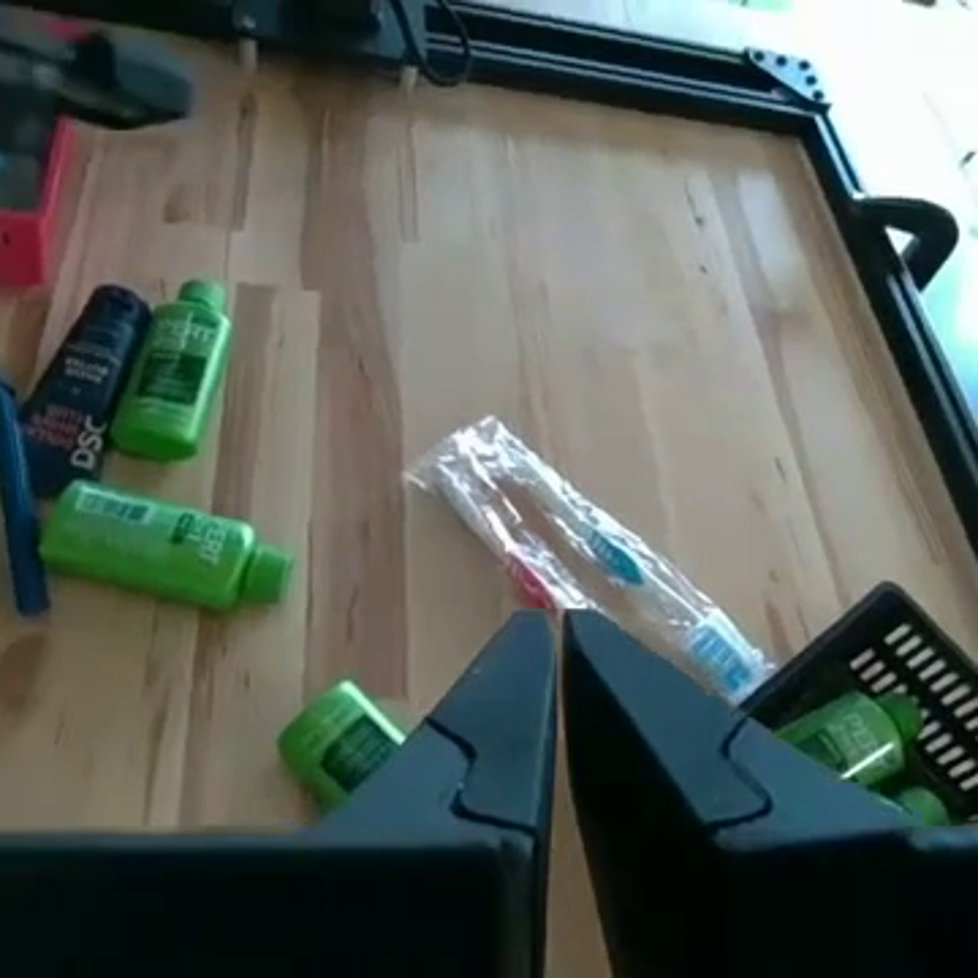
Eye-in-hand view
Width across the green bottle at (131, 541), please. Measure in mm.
approximately 36 mm
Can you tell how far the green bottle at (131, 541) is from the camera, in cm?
approximately 35.2 cm
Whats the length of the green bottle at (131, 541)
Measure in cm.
approximately 9.6 cm
